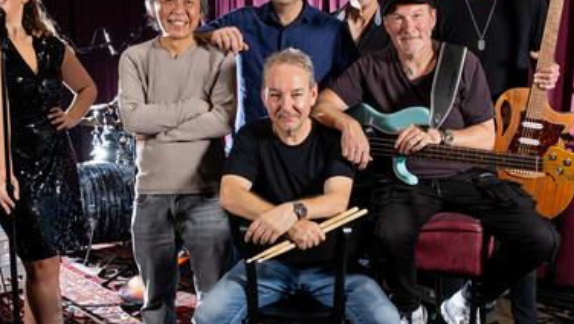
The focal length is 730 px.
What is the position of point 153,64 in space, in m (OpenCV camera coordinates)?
(-0.52, -0.37, 2.78)

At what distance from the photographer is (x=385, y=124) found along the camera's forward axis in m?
2.90

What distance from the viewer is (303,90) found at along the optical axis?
8.33ft

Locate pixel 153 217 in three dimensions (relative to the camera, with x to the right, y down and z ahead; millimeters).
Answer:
(-521, 217, 2801)

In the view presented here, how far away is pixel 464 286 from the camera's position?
3.61 m

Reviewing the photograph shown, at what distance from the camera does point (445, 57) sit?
2.87 m

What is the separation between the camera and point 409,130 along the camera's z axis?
2760mm

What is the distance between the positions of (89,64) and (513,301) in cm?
570

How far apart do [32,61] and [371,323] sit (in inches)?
60.2

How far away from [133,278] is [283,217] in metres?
2.04

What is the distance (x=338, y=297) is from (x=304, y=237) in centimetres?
23

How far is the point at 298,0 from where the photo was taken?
120 inches

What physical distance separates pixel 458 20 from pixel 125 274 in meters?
2.68

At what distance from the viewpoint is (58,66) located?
2715 millimetres

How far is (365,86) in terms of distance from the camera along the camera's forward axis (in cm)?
295

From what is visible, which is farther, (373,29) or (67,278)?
(67,278)

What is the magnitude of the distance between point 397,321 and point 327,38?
3.96ft

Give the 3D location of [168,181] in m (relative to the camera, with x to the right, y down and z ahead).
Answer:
(-0.45, 0.07, 2.76)

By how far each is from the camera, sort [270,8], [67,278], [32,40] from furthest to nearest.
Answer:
[67,278], [270,8], [32,40]

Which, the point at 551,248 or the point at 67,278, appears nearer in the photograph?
the point at 551,248

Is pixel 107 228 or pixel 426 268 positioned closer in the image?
pixel 426 268

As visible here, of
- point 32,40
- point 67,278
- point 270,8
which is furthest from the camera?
point 67,278

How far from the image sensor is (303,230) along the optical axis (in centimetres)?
246
